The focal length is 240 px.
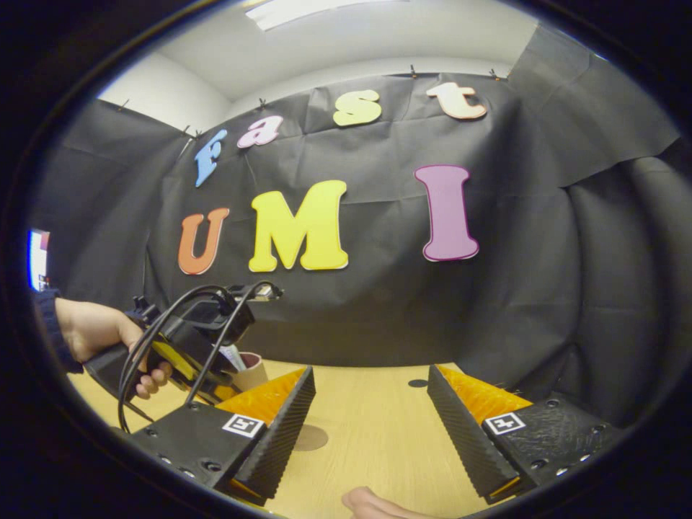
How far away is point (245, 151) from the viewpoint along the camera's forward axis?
3.030ft

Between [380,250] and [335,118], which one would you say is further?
[335,118]

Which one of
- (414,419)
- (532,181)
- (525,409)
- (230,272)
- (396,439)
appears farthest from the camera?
(230,272)

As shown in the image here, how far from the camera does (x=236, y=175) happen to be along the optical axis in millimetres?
903

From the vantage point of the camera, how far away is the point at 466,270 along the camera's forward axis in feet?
1.90

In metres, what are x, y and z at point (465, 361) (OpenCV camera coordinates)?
(0.362, 0.361, 0.587)

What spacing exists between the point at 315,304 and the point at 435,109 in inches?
35.76

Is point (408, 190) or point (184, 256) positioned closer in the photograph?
point (408, 190)

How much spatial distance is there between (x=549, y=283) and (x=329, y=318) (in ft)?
2.20

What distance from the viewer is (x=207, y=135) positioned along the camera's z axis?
3.595 ft

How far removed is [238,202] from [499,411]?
101.3cm

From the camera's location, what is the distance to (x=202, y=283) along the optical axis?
830 mm

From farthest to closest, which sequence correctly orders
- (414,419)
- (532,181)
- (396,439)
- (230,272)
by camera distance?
(230,272)
(532,181)
(414,419)
(396,439)

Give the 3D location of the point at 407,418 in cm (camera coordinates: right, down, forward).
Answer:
(11.0, 35.6, 34.5)

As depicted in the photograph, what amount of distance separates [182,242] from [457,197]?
1164 mm

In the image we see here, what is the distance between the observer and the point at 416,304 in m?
0.62

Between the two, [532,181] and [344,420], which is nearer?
[344,420]

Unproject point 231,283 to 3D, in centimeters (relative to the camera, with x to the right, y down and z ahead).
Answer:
(-43.0, 9.8, 79.2)

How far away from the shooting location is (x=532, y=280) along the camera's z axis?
0.50m

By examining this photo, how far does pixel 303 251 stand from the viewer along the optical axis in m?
0.73

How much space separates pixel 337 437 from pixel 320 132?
1.08m

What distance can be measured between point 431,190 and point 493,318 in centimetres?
45.4

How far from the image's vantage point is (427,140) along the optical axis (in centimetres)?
65.6
